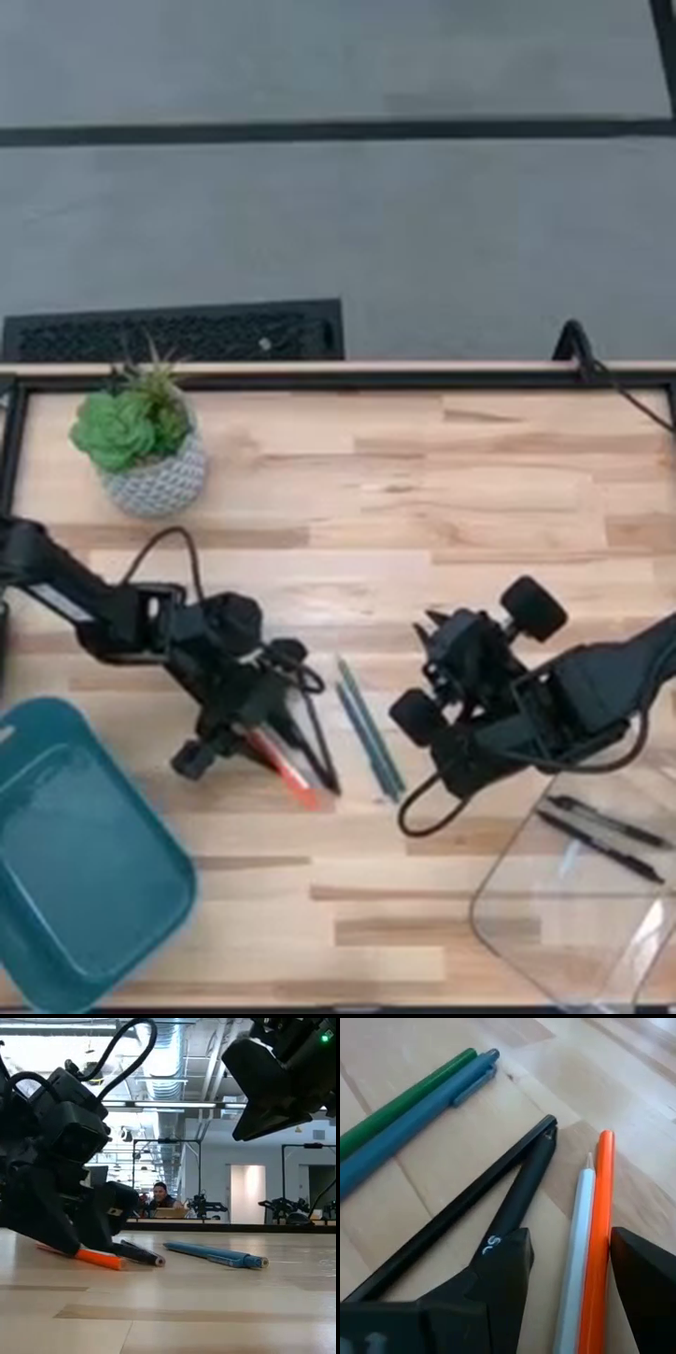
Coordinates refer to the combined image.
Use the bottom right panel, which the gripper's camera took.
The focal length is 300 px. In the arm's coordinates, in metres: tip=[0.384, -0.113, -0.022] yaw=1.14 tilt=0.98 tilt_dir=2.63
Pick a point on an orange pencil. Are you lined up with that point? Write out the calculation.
Orange pencil: at (594, 1242)
Where the gripper would land if lowered vertically: (566, 1241)
Offset right in the picture ≈ 0.005 m
Offset up in the picture ≈ -0.009 m
Picture right, in the arm's axes = (cos(yaw), sin(yaw)) = (cos(1.14), sin(1.14)) = (0.418, 0.909)
Picture up, in the arm's axes = (-sin(yaw), cos(yaw)) = (-0.909, 0.418)
Move = offset right · picture right + offset up · picture up = 0.005 · (0.418, 0.909) + (-0.009) · (-0.909, 0.418) = (0.010, 0.001) m
Goal = tip + move = (0.384, -0.113) + (0.010, 0.001) = (0.394, -0.112) m
Length of the move = √(0.010² + 0.001²) = 0.010 m
Lined up (within 0.02 m)? 0.010 < 0.02, so yes
